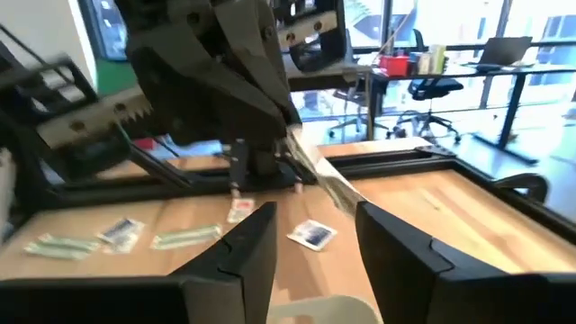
Along the camera's viewing axis, how much farther is the point at (401, 88) than the point at (85, 201)? Roughly is fine.
9 feet.
Along the camera's viewing axis, how much farther is the point at (478, 58) than the point at (454, 225)? Roughly is fine.
7 feet.
Along the camera's viewing axis, how much farther is the point at (469, 104) than the point at (45, 206)? Roughly is fine.
10 feet.
Give me the direct distance from the point at (85, 201) to the point at (454, 225). Roughly is fine.
2 feet.
